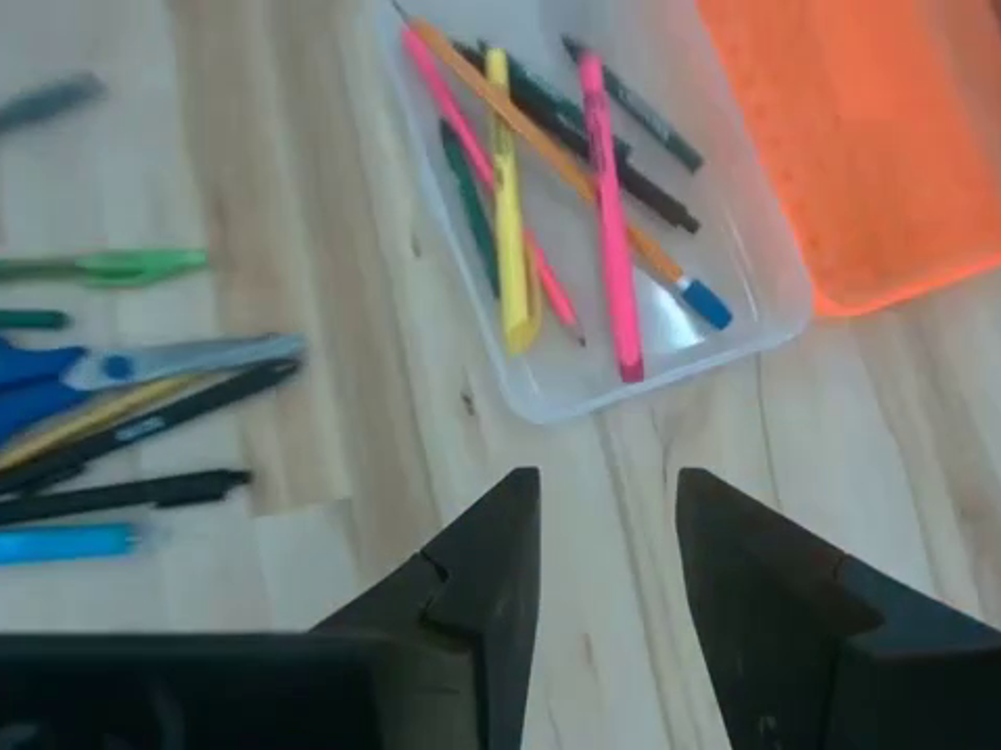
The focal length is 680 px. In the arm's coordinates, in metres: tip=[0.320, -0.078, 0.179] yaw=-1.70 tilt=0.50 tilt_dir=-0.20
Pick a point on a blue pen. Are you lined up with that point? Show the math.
Blue pen: at (30, 544)
Spot straight below the gripper: (551, 481)
Error right in the picture ≈ -0.216 m
Error up in the picture ≈ -0.027 m
Picture right, in the arm's axes = (cos(yaw), sin(yaw)) = (cos(-1.70), sin(-1.70)) = (-0.129, -0.992)
Picture up, in the arm's axes = (-sin(yaw), cos(yaw)) = (0.992, -0.129)
Move = error right × picture right + error up × picture up = -0.216 × (-0.129, -0.992) + (-0.027) × (0.992, -0.129) = (0.001, 0.218) m
New position = tip + move = (0.320, -0.078) + (0.001, 0.218) = (0.321, 0.140) m
Length of the move = √(0.001² + 0.218²) = 0.218 m
Lined up (within 0.02 m)? 0.218 ≥ 0.02, so no
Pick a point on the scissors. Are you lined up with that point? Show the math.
Scissors: at (34, 383)
Spot straight below the gripper: (551, 481)
Error right in the picture ≈ -0.223 m
Error up in the picture ≈ 0.041 m
Picture right, in the arm's axes = (cos(yaw), sin(yaw)) = (cos(-1.70), sin(-1.70)) = (-0.129, -0.992)
Picture up, in the arm's axes = (-sin(yaw), cos(yaw)) = (0.992, -0.129)
Move = error right × picture right + error up × picture up = -0.223 × (-0.129, -0.992) + 0.041 × (0.992, -0.129) = (0.069, 0.216) m
New position = tip + move = (0.320, -0.078) + (0.069, 0.216) = (0.389, 0.138) m
Length of the move = √(0.069² + 0.216²) = 0.227 m
Lined up (within 0.02 m)? 0.227 ≥ 0.02, so no
